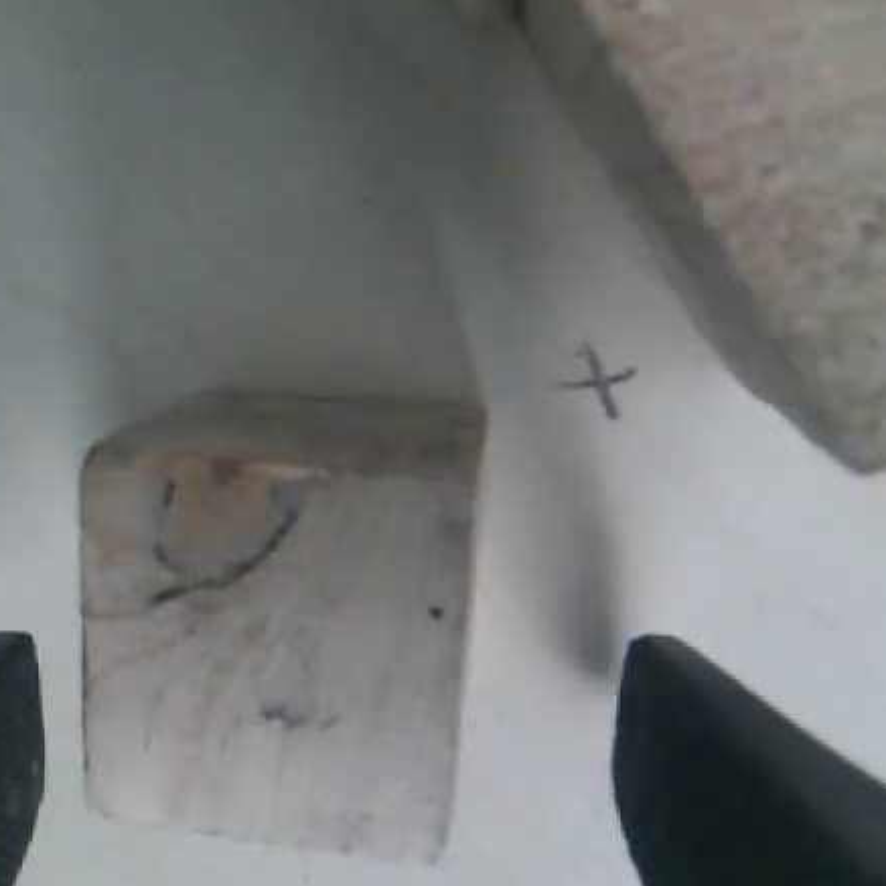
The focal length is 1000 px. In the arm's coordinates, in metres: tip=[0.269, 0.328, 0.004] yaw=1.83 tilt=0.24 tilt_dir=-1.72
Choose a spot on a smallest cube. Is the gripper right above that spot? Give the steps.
Smallest cube: pixel (276, 633)
Where the gripper would land: (323, 695)
Offset right in the image ≈ -0.002 m
Offset up in the image ≈ 0.017 m
Image right, in the arm's axes = (cos(yaw), sin(yaw)) = (cos(1.83), sin(1.83)) = (-0.256, 0.967)
Image up, in the arm's axes = (-sin(yaw), cos(yaw)) = (-0.967, -0.256)
Move = offset right × image right + offset up × image up = -0.002 × (-0.256, 0.967) + 0.017 × (-0.967, -0.256) = (-0.016, -0.006) m
Goal = tip + move = (0.269, 0.328) + (-0.016, -0.006) = (0.253, 0.322) m
Distance to move = √((-0.016)² + (-0.006)²) = 0.017 m
Lined up (within 0.02 m)? 0.017 < 0.02, so yes
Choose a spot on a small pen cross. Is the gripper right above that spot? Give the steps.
Small pen cross: pixel (601, 382)
Where the gripper would land: (323, 695)
Offset right in the image ≈ 0.029 m
Offset up in the image ≈ 0.037 m
Image right, in the arm's axes = (cos(yaw), sin(yaw)) = (cos(1.83), sin(1.83)) = (-0.256, 0.967)
Image up, in the arm's axes = (-sin(yaw), cos(yaw)) = (-0.967, -0.256)
Move = offset right × image right + offset up × image up = 0.029 × (-0.256, 0.967) + 0.037 × (-0.967, -0.256) = (-0.043, 0.019) m
Goal = tip + move = (0.269, 0.328) + (-0.043, 0.019) = (0.226, 0.347) m
Distance to move = √((-0.043)² + 0.019²) = 0.047 m
Lined up (within 0.02 m)? 0.047 ≥ 0.02, so no
